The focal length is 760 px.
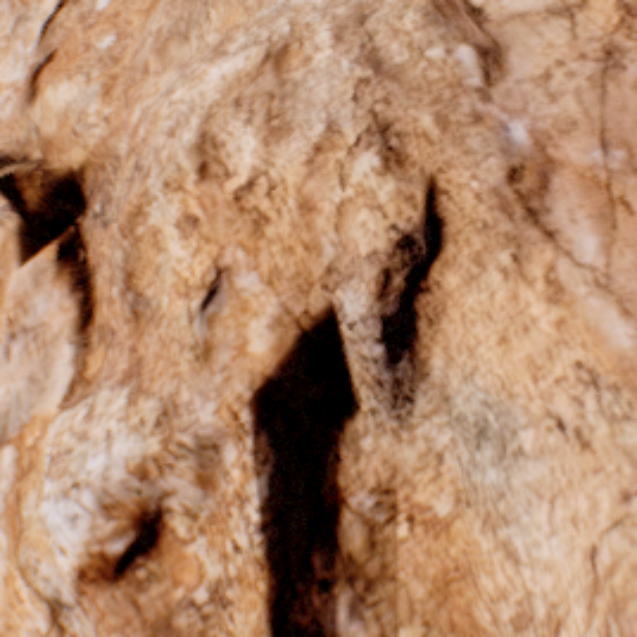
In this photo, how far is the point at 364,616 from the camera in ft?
45.1

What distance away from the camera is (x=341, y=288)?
543 inches

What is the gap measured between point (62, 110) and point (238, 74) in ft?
26.6

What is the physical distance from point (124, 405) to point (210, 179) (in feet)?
14.5

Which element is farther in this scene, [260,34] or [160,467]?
[260,34]

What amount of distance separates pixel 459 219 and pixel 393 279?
155cm

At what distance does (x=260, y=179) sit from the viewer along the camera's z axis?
47.7 ft

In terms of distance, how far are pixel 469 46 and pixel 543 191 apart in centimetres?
333

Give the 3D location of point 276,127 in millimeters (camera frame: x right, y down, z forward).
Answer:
(-788, -3713, 14543)

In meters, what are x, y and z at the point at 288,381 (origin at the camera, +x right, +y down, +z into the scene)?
(-0.43, 0.99, 14.25)

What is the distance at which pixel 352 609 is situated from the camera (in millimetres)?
13768

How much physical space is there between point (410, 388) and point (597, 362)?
12.0 ft

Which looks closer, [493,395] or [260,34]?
[493,395]

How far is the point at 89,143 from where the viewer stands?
20.6 meters

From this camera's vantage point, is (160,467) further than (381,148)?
Yes

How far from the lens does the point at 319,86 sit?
14.2 m

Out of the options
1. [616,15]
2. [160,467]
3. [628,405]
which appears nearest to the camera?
[628,405]

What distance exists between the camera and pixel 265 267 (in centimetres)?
1434

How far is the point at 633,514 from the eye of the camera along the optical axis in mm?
10071

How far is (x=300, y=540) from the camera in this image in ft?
45.6

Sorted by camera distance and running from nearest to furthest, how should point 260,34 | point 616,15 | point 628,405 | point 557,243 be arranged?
point 628,405, point 557,243, point 616,15, point 260,34

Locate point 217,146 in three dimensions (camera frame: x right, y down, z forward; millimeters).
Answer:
(-1954, -3457, 15171)

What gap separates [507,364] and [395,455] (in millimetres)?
2928
